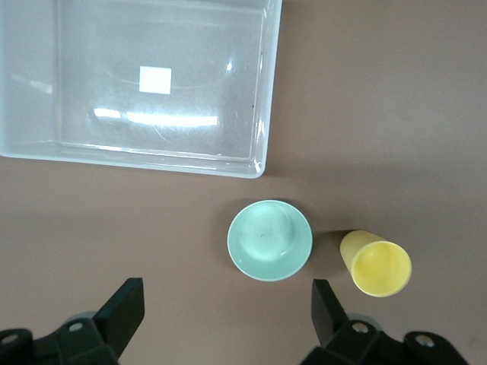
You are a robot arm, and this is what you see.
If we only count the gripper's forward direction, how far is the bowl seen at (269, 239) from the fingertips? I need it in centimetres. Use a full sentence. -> Measured along the approach axis, the fingertips are short of the bowl seen at (269, 239) by 28.7 centimetres.
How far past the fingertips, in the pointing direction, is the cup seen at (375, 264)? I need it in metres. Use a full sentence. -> Ignoring sideways offset, the cup seen at (375, 264) is ahead of the fingertips along the gripper's axis by 0.256 metres.
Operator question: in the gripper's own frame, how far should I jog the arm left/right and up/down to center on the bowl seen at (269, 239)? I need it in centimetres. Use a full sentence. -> Aligning the claw with the bowl seen at (269, 239) in the gripper frame takes 4.7 centimetres right and 4.6 centimetres down.
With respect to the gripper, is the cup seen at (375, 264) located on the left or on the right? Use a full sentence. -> From the hand's current position, the cup seen at (375, 264) is to the right.
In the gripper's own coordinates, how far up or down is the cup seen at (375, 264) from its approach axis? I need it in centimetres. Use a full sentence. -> The gripper's vertical error to the cup seen at (375, 264), expressed in its own frame, is 7.4 centimetres down.
